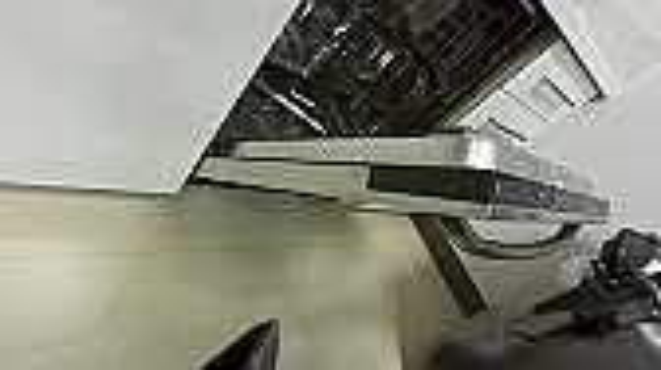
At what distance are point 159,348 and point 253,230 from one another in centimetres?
44.0

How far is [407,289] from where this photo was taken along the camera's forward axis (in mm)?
1419

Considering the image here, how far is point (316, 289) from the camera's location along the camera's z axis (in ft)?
3.737

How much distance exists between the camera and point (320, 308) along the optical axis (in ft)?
3.634

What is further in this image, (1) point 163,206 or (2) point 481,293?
(2) point 481,293

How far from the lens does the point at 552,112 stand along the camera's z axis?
51.21 inches

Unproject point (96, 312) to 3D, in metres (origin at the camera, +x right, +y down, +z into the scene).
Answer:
(-0.494, 0.272, 0.756)

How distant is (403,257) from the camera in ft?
5.087

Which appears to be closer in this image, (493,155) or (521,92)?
(493,155)

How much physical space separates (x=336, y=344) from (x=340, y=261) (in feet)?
0.975

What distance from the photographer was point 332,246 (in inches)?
51.99

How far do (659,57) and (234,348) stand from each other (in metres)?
1.517

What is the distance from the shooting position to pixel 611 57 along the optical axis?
1.169 metres

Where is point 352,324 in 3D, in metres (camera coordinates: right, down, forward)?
(0.071, 0.450, 1.146)

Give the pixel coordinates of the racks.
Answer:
(383, 49)

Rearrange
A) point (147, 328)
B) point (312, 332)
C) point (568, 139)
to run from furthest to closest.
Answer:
point (568, 139)
point (312, 332)
point (147, 328)

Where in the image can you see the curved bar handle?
(517,249)

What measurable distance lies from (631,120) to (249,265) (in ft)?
4.367

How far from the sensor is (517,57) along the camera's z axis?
112.0 cm
